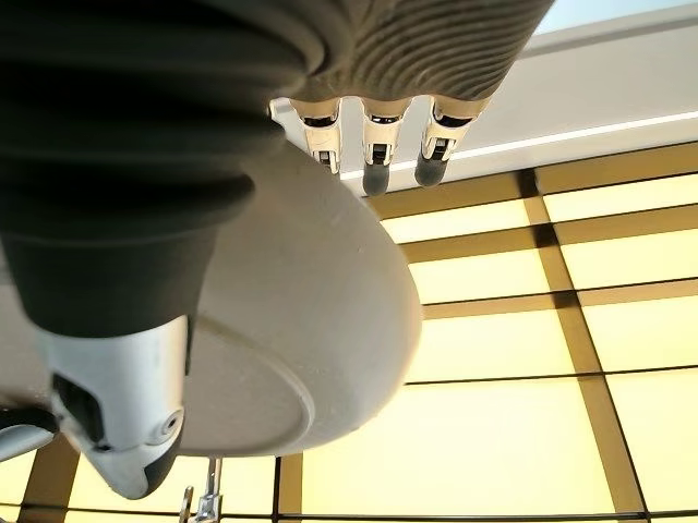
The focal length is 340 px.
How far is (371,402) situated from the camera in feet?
0.526

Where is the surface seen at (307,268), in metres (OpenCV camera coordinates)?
(-0.008, -0.003, 0.111)

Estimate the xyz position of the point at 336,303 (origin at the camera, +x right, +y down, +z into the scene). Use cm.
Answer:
(0.1, 0.9, 12.1)

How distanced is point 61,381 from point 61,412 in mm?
11

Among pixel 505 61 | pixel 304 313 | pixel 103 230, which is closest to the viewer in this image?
pixel 103 230

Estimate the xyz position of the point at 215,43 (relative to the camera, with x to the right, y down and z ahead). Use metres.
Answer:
(-0.015, -0.030, 0.044)

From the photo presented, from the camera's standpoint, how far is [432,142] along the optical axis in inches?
5.93

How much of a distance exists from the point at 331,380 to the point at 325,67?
111mm

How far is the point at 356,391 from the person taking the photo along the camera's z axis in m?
0.151

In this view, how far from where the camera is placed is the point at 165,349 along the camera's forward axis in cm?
7.1

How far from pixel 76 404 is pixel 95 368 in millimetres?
13

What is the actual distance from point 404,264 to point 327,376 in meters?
0.055

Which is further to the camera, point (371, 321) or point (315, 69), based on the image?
point (371, 321)

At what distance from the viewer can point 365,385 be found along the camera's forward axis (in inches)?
5.93

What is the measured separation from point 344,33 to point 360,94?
0.033 meters

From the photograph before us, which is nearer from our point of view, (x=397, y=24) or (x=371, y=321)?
(x=397, y=24)

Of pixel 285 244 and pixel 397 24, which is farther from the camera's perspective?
pixel 285 244

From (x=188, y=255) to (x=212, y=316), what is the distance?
0.172ft

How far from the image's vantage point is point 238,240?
10.0 cm

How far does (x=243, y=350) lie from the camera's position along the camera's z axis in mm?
121

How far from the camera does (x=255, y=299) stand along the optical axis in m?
0.110

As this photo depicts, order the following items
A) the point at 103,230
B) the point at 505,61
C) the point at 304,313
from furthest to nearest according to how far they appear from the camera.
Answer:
the point at 304,313
the point at 505,61
the point at 103,230

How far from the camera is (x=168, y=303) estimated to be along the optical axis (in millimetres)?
64
